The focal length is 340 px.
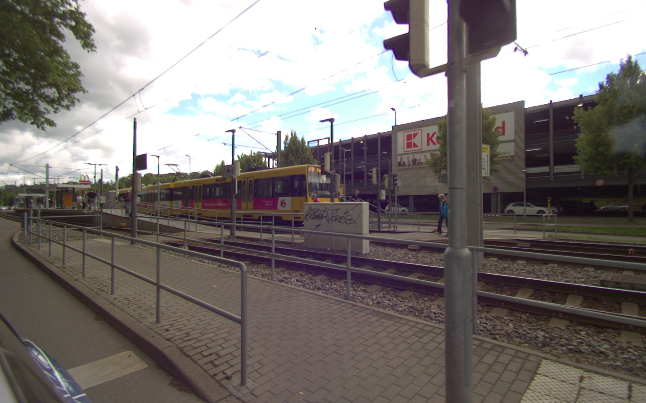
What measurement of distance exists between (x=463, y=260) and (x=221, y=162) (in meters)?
56.6

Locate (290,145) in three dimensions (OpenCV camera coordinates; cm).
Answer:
(-367, -707, 4465)

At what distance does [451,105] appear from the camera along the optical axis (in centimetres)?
204

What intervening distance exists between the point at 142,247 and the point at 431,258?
28.0 ft

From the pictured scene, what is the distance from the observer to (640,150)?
20345mm

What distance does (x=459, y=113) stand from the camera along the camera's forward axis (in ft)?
6.59

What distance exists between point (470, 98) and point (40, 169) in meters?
64.4

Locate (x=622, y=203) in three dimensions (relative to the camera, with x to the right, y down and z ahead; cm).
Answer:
(6486, 70, 7147)

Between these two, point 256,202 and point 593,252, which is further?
point 256,202

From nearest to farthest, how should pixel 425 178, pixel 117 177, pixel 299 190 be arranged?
pixel 299 190
pixel 425 178
pixel 117 177

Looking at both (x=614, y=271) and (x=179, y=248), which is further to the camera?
(x=179, y=248)

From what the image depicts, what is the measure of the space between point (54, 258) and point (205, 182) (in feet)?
59.2

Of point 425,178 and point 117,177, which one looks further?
point 117,177

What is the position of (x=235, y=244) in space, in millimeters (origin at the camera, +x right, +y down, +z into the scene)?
(-2763, 1436, 11215)

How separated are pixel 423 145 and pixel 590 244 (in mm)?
31743

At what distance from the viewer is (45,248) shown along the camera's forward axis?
10.5m

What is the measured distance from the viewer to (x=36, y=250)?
10.2 m

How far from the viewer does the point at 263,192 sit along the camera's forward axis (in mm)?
21391

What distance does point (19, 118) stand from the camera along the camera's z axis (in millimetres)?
13871

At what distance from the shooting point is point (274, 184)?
65.3 ft

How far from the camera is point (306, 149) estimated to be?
149 feet

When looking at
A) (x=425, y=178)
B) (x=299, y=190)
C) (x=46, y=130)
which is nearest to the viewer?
(x=46, y=130)

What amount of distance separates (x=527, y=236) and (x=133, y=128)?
15164mm
